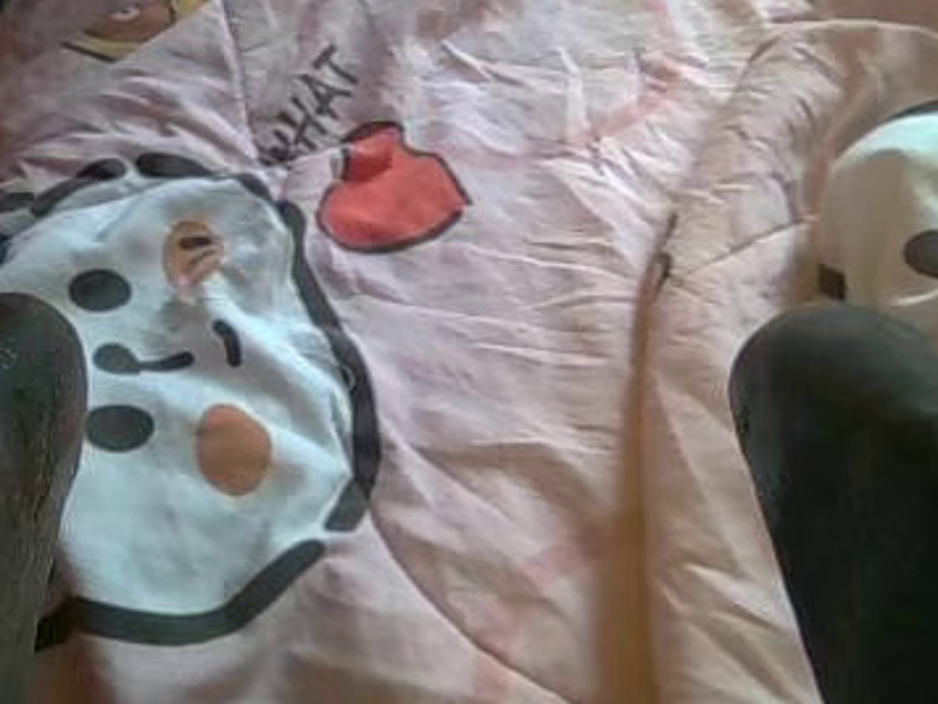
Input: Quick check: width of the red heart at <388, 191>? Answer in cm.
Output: 4.6cm or so.
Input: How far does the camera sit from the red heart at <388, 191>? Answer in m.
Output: About 0.414m from the camera.
